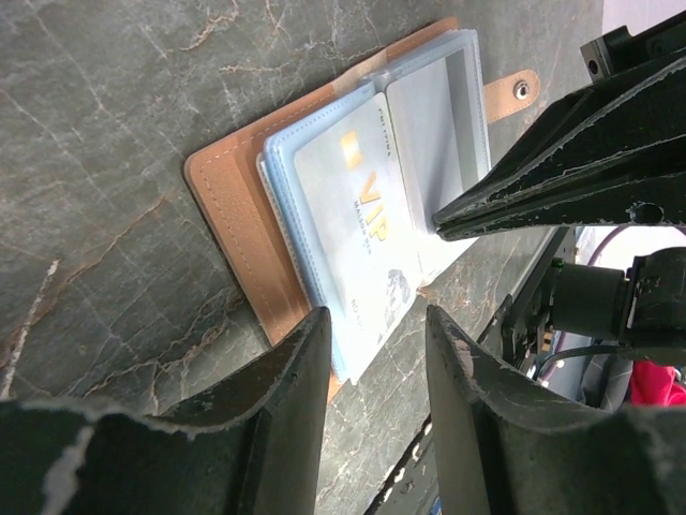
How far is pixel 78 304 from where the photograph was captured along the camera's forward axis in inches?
4.20

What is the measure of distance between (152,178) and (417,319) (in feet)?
0.499

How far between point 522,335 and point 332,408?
0.737ft

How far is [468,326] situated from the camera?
0.289 m

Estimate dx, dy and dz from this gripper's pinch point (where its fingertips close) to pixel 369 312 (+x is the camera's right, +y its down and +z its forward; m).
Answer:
(-0.001, 0.002, 0.025)

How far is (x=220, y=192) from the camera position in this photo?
0.421 feet

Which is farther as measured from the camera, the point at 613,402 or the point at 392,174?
the point at 613,402

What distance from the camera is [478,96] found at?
20.1cm

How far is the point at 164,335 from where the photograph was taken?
12.4 cm

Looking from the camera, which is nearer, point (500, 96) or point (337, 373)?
point (337, 373)

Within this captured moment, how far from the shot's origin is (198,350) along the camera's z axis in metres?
0.133

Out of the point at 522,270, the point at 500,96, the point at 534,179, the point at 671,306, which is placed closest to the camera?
the point at 534,179

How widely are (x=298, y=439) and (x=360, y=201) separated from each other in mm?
89

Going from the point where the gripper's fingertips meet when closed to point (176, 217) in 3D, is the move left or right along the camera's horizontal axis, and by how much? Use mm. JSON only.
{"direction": "left", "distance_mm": 53}

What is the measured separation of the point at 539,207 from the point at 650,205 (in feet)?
0.117

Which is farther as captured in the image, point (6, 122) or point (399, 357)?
point (399, 357)

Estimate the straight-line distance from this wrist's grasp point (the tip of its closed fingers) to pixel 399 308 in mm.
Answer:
44

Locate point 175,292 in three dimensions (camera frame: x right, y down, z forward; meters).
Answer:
(-0.043, 0.009, 0.125)

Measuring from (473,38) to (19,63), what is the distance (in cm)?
16.1

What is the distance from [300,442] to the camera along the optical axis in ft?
0.301

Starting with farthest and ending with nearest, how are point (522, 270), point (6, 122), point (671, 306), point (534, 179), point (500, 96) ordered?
point (522, 270), point (671, 306), point (500, 96), point (534, 179), point (6, 122)

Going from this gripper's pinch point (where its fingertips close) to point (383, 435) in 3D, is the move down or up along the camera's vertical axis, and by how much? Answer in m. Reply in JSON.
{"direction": "down", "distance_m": 0.066}

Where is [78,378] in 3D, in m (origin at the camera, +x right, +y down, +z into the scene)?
(-0.059, 0.027, 0.109)

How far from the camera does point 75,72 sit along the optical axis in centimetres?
10.0

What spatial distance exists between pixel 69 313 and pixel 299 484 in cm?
6.2

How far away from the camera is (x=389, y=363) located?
21.7 cm

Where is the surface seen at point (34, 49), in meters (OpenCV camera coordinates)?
(-0.059, -0.040, 0.094)
